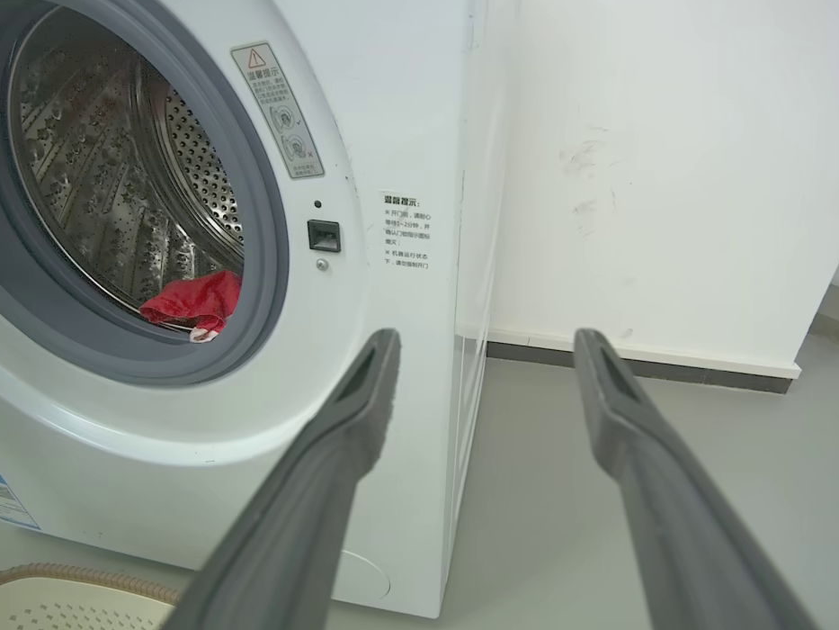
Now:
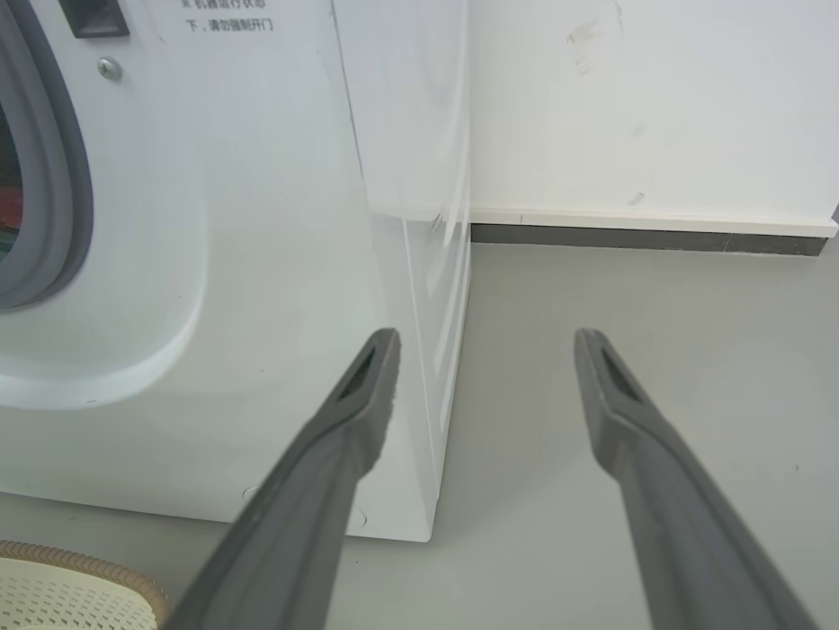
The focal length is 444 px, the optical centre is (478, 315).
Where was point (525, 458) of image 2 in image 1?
[524, 552]
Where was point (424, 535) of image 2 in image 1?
[434, 612]
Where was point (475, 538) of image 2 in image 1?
[476, 620]
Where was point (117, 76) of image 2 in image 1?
[324, 269]
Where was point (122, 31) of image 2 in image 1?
[337, 249]
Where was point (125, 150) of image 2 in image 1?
[311, 303]
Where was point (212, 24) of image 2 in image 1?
[397, 262]
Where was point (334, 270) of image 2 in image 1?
[424, 384]
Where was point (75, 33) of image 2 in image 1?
[310, 246]
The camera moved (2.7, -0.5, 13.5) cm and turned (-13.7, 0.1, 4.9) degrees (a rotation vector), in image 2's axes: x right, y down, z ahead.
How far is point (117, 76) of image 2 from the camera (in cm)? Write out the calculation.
In image 1: (324, 269)
Lens distortion: too large to triangulate
Depth ≈ 17.4 cm
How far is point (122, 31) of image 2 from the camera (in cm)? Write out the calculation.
In image 1: (337, 249)
Lens distortion: too large to triangulate
Depth ≈ 16.1 cm
